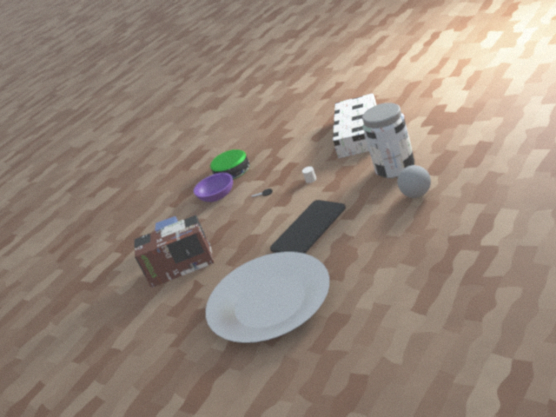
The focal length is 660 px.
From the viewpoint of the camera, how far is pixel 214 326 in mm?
1028

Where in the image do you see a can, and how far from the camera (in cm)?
(230, 163), 143.3 cm

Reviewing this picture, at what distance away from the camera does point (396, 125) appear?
1.189 meters

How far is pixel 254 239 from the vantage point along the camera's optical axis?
1.225 m

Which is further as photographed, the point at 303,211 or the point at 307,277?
the point at 303,211

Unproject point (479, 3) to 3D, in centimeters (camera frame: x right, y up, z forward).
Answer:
(55.0, 56.3, 183.4)

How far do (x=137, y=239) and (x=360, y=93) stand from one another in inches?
27.10

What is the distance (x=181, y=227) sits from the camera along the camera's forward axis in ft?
3.926

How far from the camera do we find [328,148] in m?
1.422

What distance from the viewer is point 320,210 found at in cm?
122.0

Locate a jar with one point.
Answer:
(387, 139)

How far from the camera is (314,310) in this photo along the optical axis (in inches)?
38.77

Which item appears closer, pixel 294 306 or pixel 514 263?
pixel 514 263

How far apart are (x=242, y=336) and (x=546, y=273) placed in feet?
1.446

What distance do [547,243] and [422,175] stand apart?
0.242 meters

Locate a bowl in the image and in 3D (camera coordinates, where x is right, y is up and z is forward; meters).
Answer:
(214, 188), at (-0.139, 0.044, 1.427)

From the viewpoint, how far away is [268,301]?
106.0cm

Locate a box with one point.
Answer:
[351, 126]

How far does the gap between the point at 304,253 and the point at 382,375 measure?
12.42 inches

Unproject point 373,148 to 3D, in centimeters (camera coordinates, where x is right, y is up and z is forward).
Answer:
(17.5, 11.0, 122.4)
